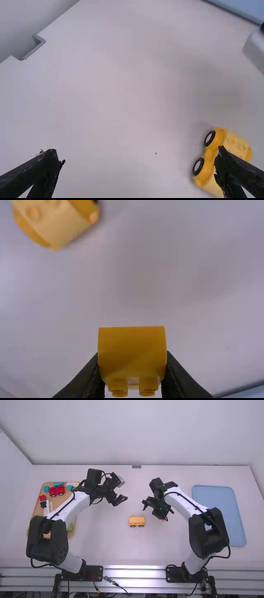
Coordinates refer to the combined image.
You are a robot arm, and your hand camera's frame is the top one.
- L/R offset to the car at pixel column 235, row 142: right by 142 millimeters
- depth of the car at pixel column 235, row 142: 228 millimeters
